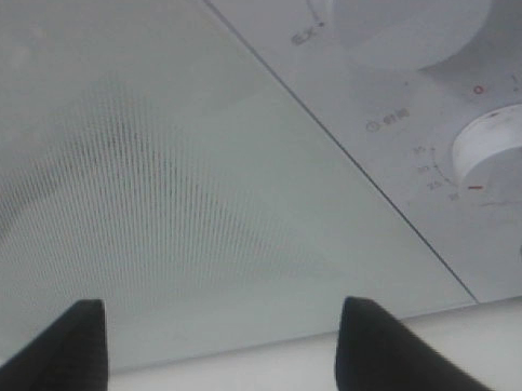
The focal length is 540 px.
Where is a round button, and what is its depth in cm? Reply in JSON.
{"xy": [403, 14], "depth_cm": 13.1}
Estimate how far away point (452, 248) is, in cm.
22.3
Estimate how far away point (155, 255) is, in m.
0.270
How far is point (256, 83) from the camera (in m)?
0.174
